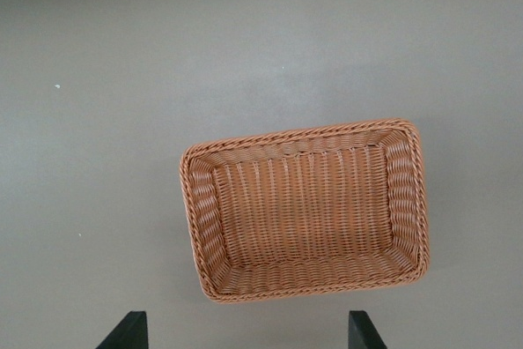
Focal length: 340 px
Measure the sideways offset of the brown basket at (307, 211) from the jaws.
Right 0.070 meters.
Is the brown basket beyond where the jaws end up after a 0.21 meters advance along their pointing direction?
Yes.
